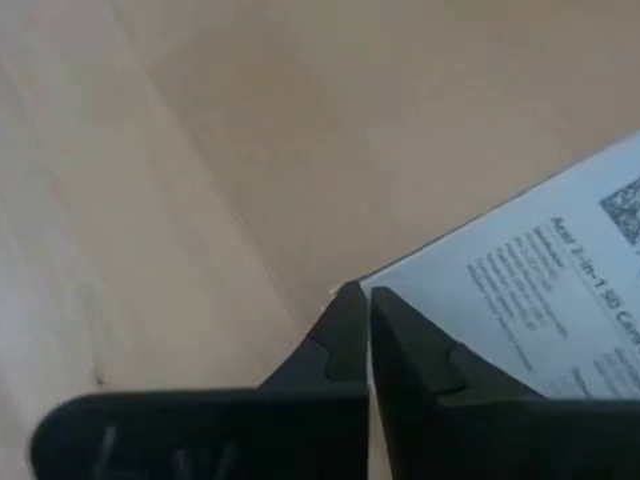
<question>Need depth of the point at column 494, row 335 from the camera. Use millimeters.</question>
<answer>101 millimeters.</answer>
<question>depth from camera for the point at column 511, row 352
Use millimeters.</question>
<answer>99 millimeters.</answer>
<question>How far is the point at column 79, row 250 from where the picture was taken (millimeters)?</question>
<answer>146 millimeters.</answer>
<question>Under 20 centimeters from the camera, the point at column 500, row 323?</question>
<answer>Yep.</answer>
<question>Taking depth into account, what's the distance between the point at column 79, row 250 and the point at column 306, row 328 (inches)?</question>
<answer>3.2 inches.</answer>
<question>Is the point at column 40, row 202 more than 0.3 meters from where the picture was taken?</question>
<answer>Nope.</answer>
